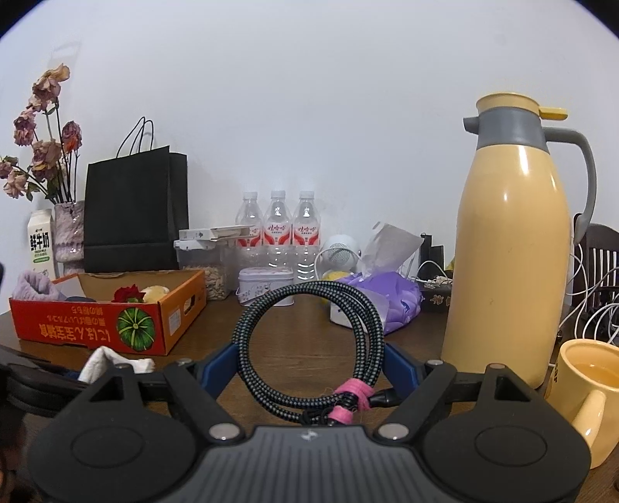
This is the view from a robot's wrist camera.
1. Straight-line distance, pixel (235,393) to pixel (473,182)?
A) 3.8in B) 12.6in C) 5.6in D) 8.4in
B
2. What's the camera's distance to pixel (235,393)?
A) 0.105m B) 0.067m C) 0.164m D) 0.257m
D
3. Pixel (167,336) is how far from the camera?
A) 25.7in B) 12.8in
B
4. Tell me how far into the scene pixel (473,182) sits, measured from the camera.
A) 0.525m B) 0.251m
B
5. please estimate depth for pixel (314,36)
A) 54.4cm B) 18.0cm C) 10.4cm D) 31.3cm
A
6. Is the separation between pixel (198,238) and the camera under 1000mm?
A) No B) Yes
B
